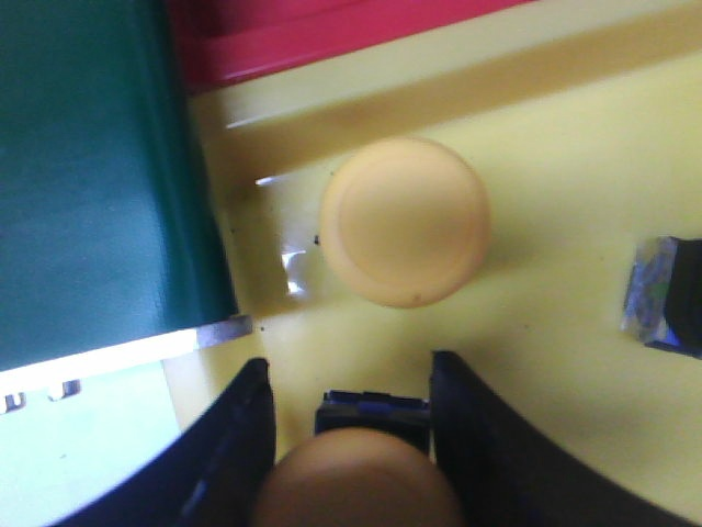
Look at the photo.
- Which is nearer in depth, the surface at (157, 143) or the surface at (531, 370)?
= surface at (157, 143)
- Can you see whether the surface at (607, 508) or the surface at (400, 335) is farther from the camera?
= surface at (400, 335)
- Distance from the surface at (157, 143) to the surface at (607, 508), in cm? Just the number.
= 11.2
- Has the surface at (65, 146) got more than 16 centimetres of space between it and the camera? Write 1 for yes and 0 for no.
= 0
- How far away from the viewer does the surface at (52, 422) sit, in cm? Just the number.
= 19.2
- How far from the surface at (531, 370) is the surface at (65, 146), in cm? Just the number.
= 16.1
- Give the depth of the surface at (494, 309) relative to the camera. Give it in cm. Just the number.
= 19.4
